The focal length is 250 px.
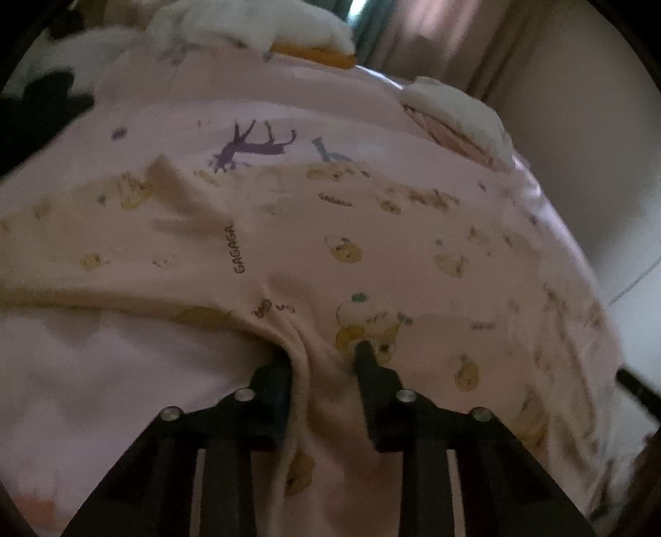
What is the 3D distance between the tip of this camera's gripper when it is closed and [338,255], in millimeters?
54

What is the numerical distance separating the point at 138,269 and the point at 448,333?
0.591ft

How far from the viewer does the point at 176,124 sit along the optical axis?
0.634 feet

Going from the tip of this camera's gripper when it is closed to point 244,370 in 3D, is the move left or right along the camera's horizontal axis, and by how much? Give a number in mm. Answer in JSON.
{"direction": "left", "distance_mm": 35}

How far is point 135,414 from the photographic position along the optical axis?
0.07 meters

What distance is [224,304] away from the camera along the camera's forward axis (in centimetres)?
10.7

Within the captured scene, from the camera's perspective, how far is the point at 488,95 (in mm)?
909

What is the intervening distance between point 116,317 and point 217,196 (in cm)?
9.8

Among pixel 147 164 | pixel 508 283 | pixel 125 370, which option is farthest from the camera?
pixel 508 283

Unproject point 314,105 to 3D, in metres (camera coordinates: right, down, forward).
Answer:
(-0.028, -0.294, 0.345)

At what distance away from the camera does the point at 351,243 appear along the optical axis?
0.16 metres

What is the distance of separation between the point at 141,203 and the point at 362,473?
19.5 cm

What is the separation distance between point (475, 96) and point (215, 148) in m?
1.49

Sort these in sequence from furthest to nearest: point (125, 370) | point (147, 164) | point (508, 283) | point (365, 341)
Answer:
point (508, 283), point (147, 164), point (365, 341), point (125, 370)

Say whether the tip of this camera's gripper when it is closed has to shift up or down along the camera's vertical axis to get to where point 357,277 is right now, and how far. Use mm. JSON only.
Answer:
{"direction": "up", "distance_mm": 38}

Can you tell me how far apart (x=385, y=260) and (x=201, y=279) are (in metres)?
0.11

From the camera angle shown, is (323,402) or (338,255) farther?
(338,255)

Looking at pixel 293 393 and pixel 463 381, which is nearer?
pixel 293 393

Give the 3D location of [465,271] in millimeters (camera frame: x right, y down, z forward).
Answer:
(114, -9, 193)

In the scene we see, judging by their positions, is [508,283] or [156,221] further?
[508,283]

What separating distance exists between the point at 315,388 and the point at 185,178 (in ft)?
0.52

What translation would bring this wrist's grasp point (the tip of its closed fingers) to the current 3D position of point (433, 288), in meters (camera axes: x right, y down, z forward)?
(0.070, -0.030, 0.032)

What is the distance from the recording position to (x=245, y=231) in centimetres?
13.5

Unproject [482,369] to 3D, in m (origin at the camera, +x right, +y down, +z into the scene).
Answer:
(0.096, 0.055, 0.133)

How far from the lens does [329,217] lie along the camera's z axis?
0.17 m

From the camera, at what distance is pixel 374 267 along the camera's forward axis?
15.5 centimetres

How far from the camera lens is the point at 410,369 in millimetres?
119
